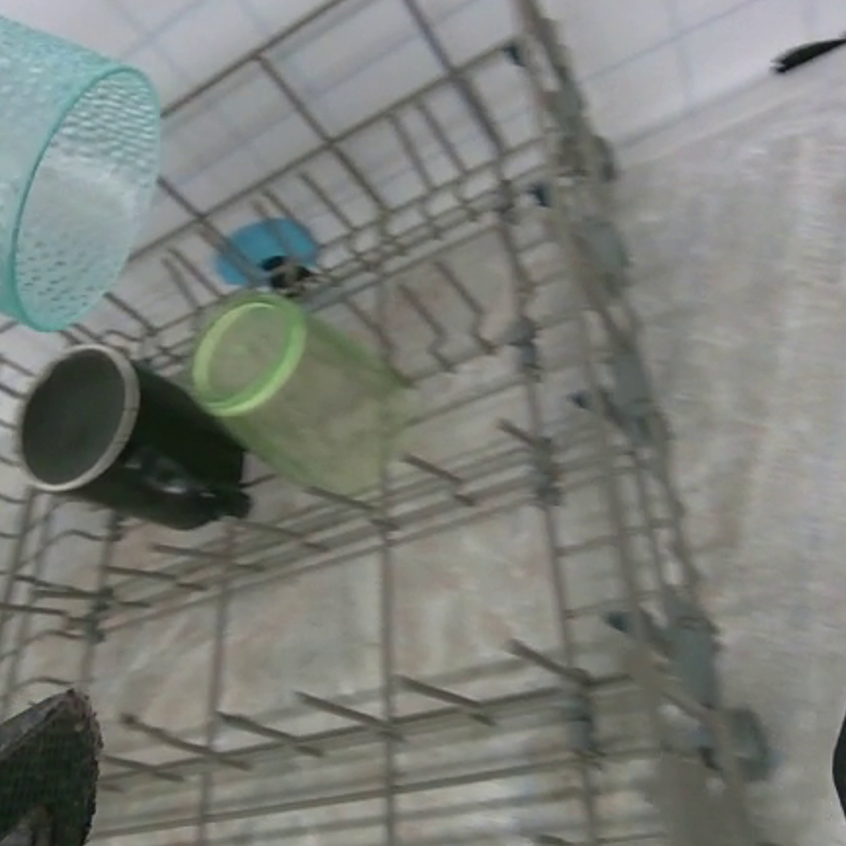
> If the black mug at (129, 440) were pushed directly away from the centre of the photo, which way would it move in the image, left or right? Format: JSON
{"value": "left"}
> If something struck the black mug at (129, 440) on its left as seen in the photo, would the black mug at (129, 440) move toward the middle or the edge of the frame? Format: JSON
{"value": "the middle"}
